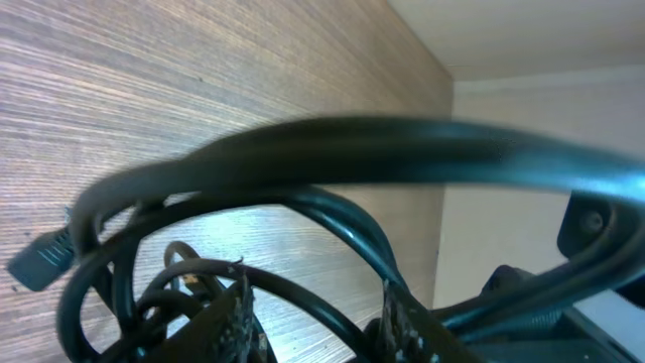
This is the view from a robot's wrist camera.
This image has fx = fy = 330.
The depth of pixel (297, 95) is 14.4 inches.
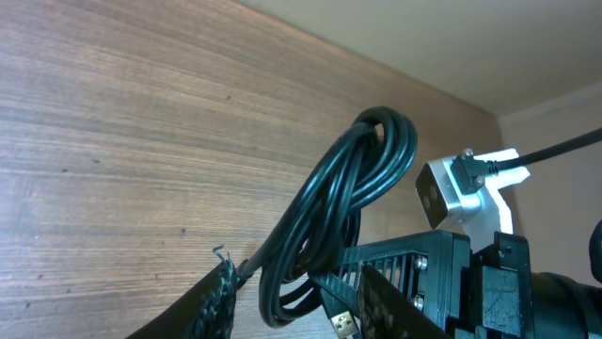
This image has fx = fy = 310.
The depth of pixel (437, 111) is 25.9 inches.
